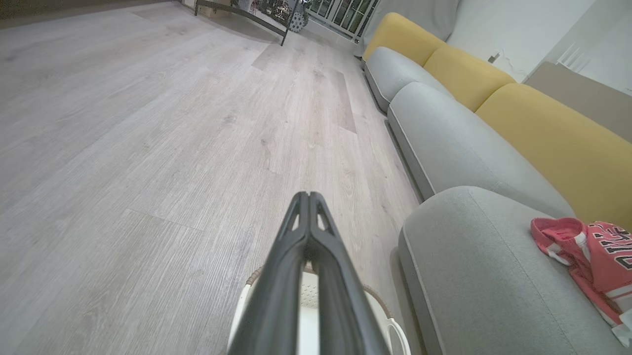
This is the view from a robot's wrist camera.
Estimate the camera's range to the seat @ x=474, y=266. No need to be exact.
The seat @ x=474, y=266 sits about 0.49 metres away.
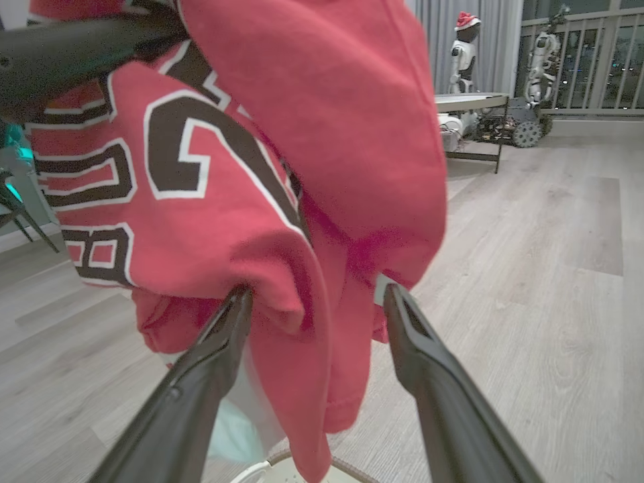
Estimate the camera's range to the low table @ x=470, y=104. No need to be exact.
The low table @ x=470, y=104 sits about 1.80 metres away.
